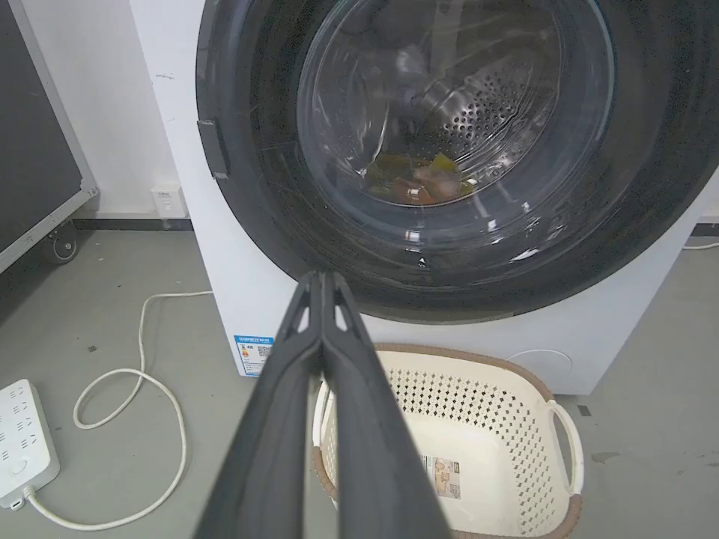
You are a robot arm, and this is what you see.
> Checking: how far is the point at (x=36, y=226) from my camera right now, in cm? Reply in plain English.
From the lens, the point at (x=36, y=226) is about 84.7 cm away.
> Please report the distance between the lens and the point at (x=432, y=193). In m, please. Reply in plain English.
The z-distance from the camera to the point at (x=432, y=193) is 0.461 m.
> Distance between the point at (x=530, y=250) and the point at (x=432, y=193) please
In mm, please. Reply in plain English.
The point at (x=432, y=193) lies at a distance from the point at (x=530, y=250) of about 129 mm.
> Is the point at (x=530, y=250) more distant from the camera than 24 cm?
Yes
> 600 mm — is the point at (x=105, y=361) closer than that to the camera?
No
